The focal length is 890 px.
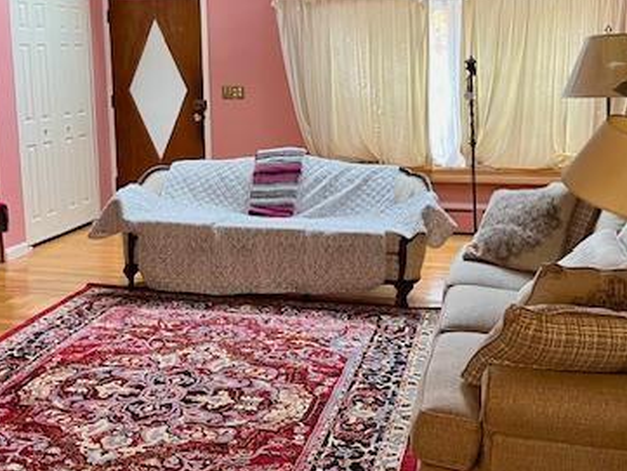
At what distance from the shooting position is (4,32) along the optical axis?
6133 mm

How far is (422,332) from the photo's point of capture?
4629 millimetres

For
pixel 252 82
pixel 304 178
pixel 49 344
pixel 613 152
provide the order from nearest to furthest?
pixel 613 152 < pixel 49 344 < pixel 304 178 < pixel 252 82

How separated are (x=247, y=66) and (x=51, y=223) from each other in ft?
6.77

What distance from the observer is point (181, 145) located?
25.3 ft

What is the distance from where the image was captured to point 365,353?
4.31 metres

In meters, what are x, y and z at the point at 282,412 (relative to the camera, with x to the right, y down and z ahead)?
(-0.13, 0.72, 3.64)

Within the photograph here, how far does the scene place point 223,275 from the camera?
5208 millimetres

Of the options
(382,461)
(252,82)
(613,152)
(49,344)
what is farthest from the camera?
(252,82)

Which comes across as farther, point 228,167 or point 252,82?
point 252,82

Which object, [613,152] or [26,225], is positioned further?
[26,225]

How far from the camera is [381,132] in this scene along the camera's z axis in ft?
23.3

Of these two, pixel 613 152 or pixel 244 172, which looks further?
pixel 244 172

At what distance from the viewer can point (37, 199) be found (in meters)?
6.71

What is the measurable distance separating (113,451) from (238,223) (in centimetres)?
212

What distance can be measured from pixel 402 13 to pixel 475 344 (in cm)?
434

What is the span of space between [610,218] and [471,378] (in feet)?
5.75

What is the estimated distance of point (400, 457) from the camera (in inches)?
128

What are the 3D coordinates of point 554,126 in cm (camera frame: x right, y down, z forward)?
(181, -83, 675)

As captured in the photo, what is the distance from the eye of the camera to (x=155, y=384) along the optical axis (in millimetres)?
3909

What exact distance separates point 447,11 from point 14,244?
3.73 metres

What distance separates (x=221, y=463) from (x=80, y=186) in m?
4.69

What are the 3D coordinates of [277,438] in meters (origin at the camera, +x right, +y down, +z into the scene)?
(-0.14, 0.77, 3.41)
